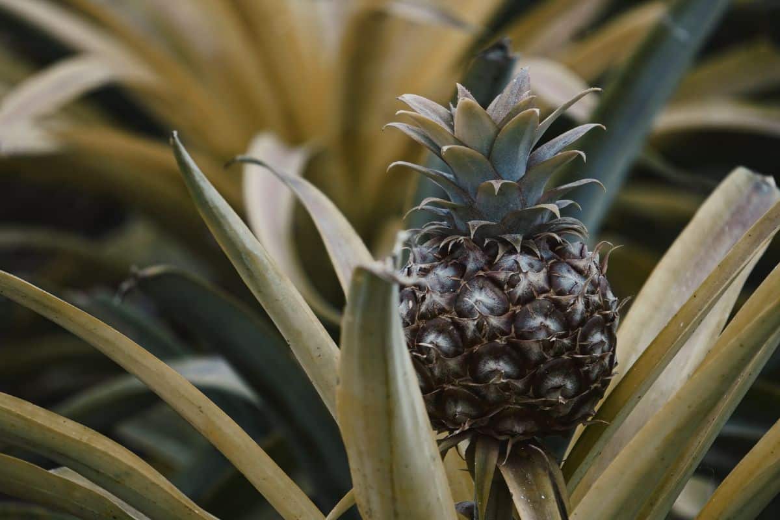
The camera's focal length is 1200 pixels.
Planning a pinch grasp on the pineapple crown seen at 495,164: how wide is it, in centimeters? 12.0 centimeters
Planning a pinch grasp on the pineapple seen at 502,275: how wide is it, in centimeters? 10.5 centimeters
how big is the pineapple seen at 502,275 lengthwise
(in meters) 0.184 meters
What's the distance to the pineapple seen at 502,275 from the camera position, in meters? 0.608 meters
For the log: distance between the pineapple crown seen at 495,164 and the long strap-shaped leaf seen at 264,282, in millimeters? 134 millimeters
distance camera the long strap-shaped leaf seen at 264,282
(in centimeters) 61.8 centimeters
